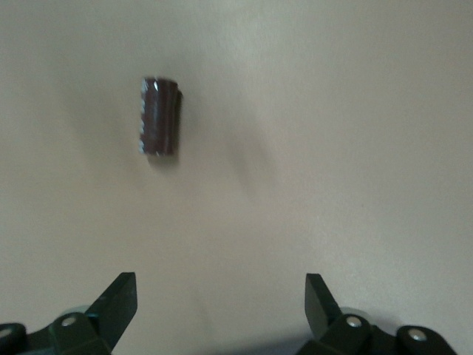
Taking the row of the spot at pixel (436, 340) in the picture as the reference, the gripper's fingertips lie above it.
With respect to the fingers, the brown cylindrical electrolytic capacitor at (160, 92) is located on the left.
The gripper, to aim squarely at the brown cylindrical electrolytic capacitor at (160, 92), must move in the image up.
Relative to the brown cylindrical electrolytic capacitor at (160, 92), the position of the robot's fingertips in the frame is lower.
